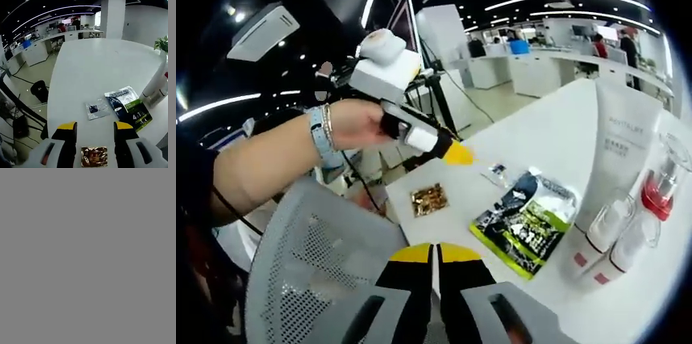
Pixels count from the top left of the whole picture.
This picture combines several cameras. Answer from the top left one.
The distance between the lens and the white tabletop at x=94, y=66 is 35.8 cm.
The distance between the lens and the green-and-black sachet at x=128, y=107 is 18.8 cm.
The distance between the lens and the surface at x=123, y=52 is 49.4 cm.
